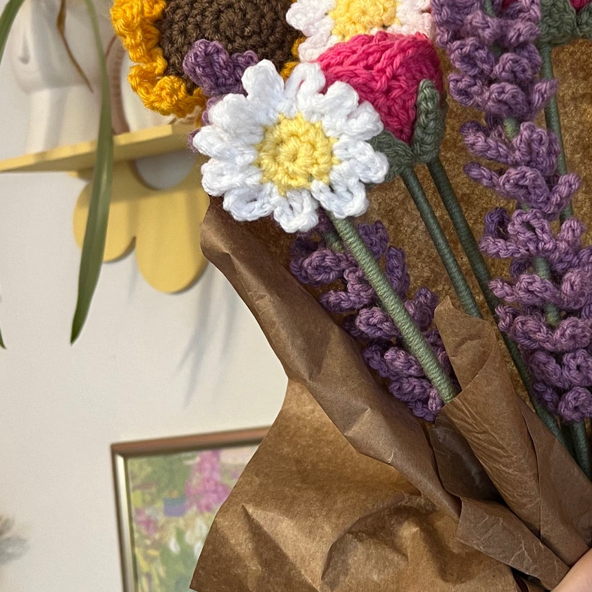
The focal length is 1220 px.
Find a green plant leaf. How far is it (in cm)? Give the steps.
Position in the image: (97, 191)
Opposite edges: (73, 339), (90, 0)
Apparent size = sqrt((90 - 73)**2 + (339 - 0)**2) = 339 px
Physical size ~ 24.9 cm
Distance = focal length * physical size / apparent size = 1220 * 24.9 / 339 = 89.6 cm
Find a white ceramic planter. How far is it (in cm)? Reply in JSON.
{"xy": [58, 70], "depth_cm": 100.6}
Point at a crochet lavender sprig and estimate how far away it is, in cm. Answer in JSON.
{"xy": [530, 185], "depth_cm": 52.0}
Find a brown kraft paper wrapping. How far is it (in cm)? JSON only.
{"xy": [510, 479], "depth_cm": 54.0}
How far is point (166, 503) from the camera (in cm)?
103.9
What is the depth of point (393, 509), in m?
0.585
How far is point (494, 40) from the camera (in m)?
0.509
